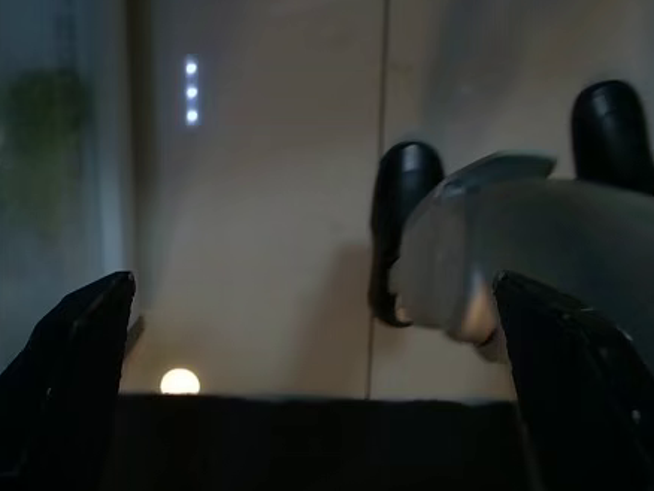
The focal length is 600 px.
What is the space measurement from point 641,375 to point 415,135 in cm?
55.1

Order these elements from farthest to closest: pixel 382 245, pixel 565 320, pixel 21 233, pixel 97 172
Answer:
pixel 382 245, pixel 97 172, pixel 21 233, pixel 565 320

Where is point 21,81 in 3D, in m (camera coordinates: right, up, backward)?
(-0.186, 0.100, -0.345)

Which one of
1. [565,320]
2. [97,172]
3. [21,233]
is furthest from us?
[97,172]

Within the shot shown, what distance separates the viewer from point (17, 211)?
34.7 cm

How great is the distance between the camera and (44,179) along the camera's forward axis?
0.393 m

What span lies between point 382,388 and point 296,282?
160 millimetres

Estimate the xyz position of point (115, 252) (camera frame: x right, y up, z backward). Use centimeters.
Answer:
(-19.8, -0.7, -54.7)

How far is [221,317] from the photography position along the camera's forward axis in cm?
65.2

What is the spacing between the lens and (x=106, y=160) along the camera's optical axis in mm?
505

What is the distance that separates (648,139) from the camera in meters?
0.613

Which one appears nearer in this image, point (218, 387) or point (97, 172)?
point (97, 172)

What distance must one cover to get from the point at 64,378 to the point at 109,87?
0.463 m

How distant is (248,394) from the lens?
2.234ft

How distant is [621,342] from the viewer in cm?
8.8

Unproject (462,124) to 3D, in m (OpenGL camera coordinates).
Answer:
(0.135, 0.122, -0.614)

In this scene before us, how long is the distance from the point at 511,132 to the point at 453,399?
0.303 meters

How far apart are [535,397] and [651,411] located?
25 mm

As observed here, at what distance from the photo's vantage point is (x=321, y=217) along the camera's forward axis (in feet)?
2.075

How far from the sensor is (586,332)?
8.9 centimetres

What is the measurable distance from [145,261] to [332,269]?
198 millimetres

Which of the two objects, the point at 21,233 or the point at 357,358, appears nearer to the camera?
the point at 21,233
